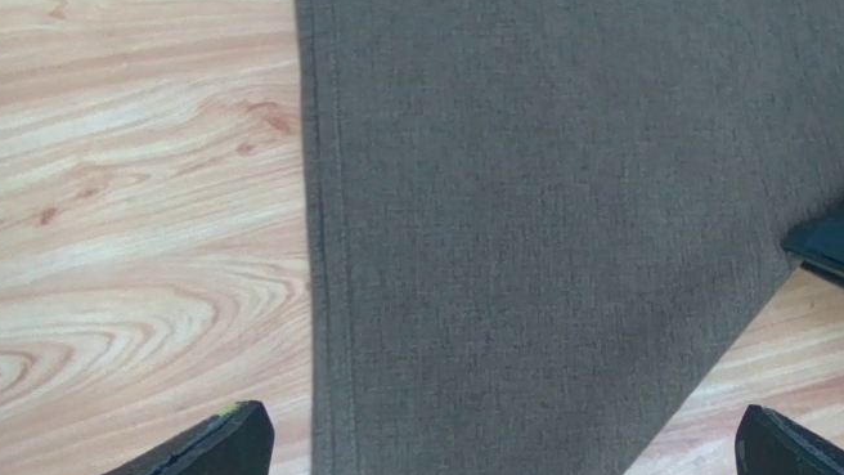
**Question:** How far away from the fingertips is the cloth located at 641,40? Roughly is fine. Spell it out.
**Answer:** Thirty-four centimetres.

